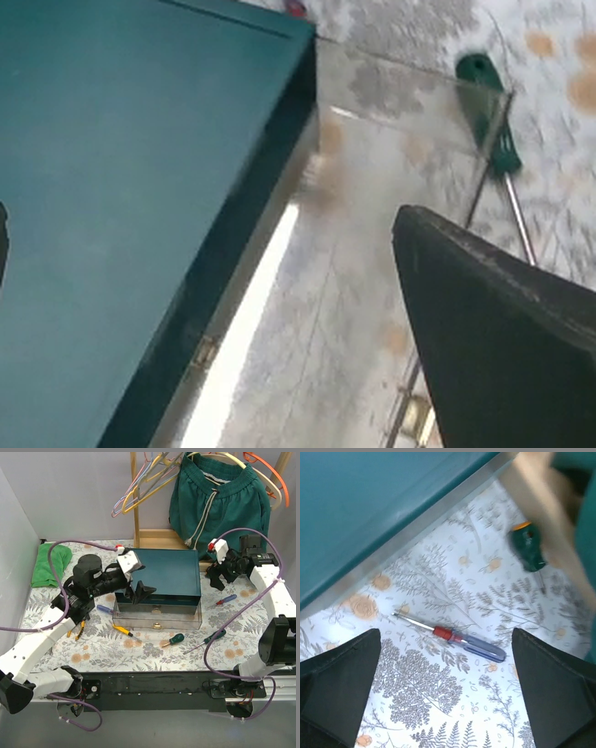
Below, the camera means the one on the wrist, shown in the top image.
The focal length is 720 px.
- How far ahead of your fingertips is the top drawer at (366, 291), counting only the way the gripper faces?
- 14.0 centimetres in the pointing direction.
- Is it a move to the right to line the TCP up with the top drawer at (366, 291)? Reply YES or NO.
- YES
